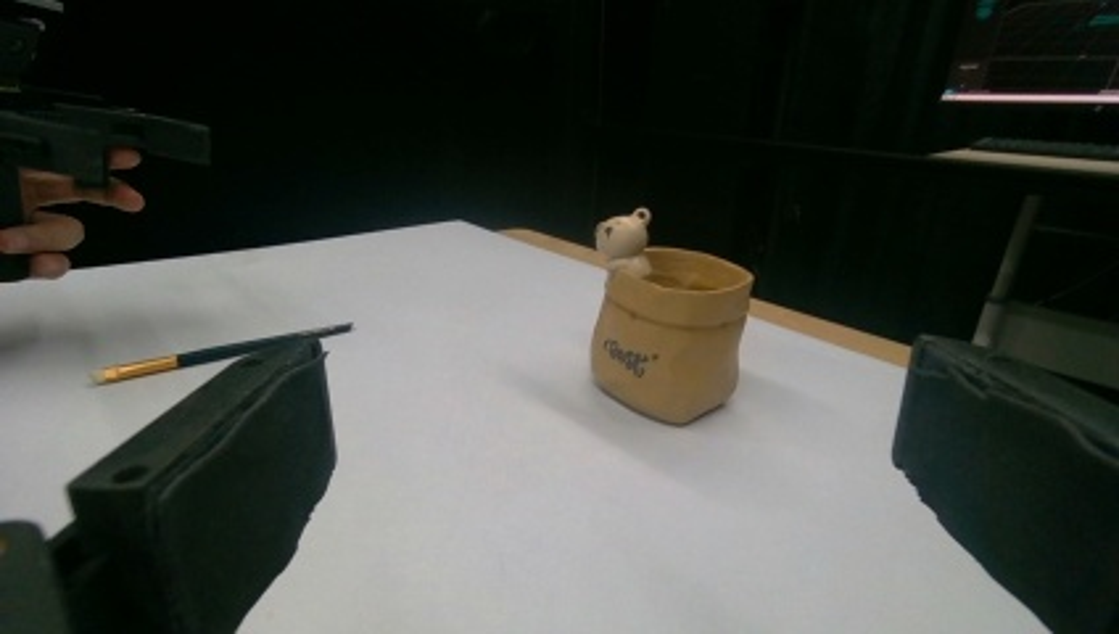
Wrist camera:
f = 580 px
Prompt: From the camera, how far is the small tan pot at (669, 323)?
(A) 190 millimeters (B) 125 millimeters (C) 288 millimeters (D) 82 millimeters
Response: (C)

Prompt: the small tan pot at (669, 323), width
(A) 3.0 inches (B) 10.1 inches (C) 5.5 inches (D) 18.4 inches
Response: (A)

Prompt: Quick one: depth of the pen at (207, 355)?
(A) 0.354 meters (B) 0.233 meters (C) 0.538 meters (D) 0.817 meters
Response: (A)

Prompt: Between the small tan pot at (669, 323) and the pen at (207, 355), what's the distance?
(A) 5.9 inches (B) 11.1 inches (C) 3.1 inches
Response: (B)

